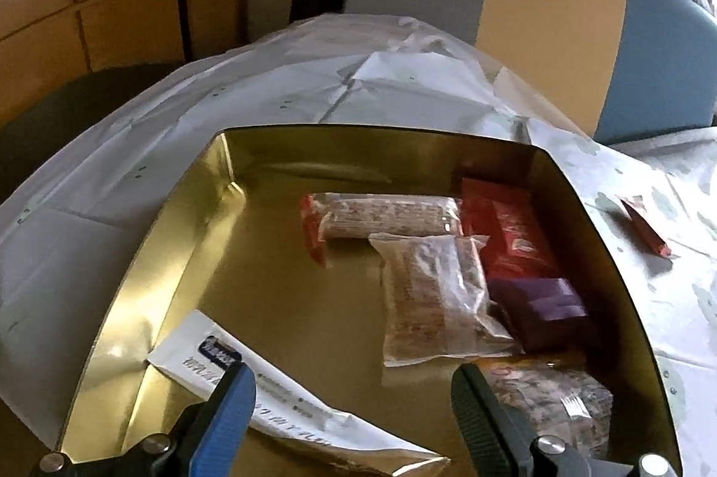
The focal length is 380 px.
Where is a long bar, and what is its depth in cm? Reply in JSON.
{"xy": [386, 218], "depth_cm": 24.5}
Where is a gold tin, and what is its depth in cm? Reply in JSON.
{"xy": [155, 260], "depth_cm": 20.9}
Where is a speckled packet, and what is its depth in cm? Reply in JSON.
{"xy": [554, 398], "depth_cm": 15.4}
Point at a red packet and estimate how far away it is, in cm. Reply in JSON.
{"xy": [510, 230], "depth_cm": 25.6}
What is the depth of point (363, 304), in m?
0.233
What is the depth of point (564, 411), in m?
0.148
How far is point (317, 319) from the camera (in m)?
0.224
